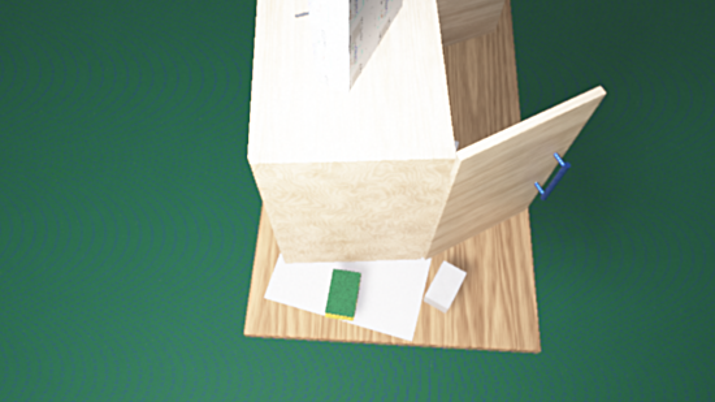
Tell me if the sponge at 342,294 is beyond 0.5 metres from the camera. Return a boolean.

True

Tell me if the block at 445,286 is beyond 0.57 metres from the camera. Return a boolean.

True

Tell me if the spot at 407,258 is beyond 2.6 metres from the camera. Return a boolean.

False

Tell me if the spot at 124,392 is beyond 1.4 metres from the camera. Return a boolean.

True

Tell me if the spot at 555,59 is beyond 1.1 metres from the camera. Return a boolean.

True

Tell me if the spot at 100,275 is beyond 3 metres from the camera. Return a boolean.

False

